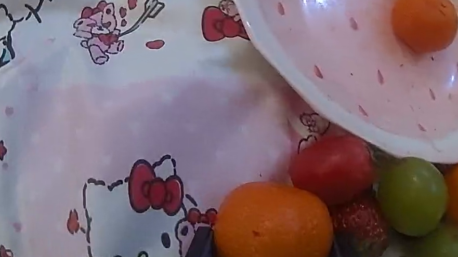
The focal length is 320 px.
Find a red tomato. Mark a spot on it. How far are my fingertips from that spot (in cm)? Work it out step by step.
Where the fingertips would meet: pixel (270, 240), depth ~ 13.1 cm
Red tomato: pixel (331, 168), depth ~ 12.2 cm
Forward = object depth - fingertip depth = 12.2 - 13.1 = -0.9 cm
Right of the fingertips ~ 2.3 cm
Down from the fingertips ~ -3.0 cm
Straight-line distance = sqrt(forward**2 + right**2 + down**2) = sqrt((-0.9)**2 + 2.3**2 + (-3.0)**2) = 3.9 cm
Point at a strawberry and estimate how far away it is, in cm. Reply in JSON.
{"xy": [362, 226], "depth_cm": 12.4}
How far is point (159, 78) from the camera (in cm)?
12.3
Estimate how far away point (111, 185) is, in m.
0.107
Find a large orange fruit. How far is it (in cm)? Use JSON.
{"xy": [273, 236], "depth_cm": 10.1}
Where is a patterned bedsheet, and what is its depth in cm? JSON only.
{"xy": [61, 113], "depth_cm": 10.5}
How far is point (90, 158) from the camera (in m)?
0.106
